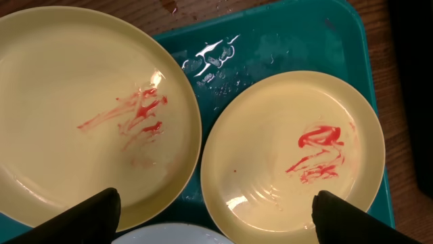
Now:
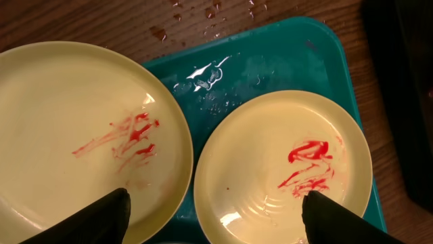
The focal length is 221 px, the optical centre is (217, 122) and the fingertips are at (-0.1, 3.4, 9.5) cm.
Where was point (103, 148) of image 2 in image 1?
[108, 123]
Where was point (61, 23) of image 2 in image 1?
out of view
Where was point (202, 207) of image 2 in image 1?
[209, 189]
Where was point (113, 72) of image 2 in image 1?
[121, 43]
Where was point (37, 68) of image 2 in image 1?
[41, 35]
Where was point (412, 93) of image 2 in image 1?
out of view
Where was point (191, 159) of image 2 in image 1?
[199, 139]
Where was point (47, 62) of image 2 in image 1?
[51, 29]
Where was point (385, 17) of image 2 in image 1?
out of view
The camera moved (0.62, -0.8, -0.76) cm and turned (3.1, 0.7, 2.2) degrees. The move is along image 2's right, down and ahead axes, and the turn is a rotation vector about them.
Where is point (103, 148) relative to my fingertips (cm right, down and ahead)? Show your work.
Same point in image 1: (108, 123)
Lens distortion: small
With the camera's turn undone = (108, 123) rotated by (-3.1, -0.7, -2.2) degrees = (105, 139)
Shift in y = 139 - 148 = -9 px, too small to triangulate
Depth by eye ≈ 19.8 cm
Right of the camera ≈ -10.4 cm
Down from the camera ≈ 2.3 cm
From the fingertips = (right, down, depth) - fingertips = (-10.4, 2.3, 19.8) - (-0.1, 3.4, 9.5) = (-10.3, -1.1, 10.3) cm
Between the fingers? no
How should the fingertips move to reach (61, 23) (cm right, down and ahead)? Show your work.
Same point in image 1: out of view, so can't triangulate
Depth by eye ≈ 19.5 cm
Right of the camera ≈ -14.0 cm
Down from the camera ≈ -8.9 cm
From the fingertips = (right, down, depth) - fingertips = (-14.0, -8.9, 19.5) - (-0.1, 3.4, 9.5) = (-13.9, -12.3, 10.0) cm
Between the fingers? no
